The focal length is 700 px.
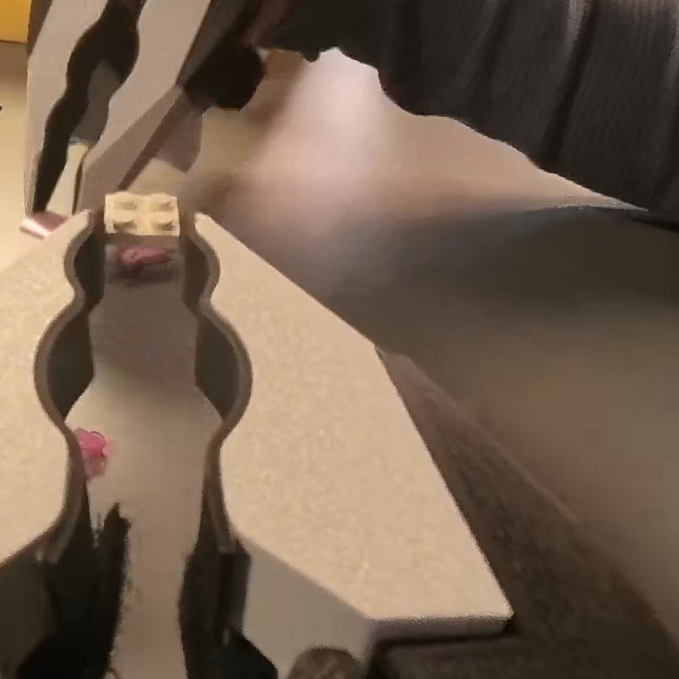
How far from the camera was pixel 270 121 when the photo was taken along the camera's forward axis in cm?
42.1

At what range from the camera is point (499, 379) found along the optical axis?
0.279 metres

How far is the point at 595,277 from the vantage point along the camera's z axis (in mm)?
348

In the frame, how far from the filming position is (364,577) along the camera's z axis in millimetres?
72

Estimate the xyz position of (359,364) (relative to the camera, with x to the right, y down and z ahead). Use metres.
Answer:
(0.001, 0.003, 0.099)

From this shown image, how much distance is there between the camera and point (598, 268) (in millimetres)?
354

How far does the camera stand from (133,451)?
0.703 ft

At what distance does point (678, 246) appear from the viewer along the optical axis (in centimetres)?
38.1

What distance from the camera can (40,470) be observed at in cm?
7.3

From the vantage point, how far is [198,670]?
17.1cm
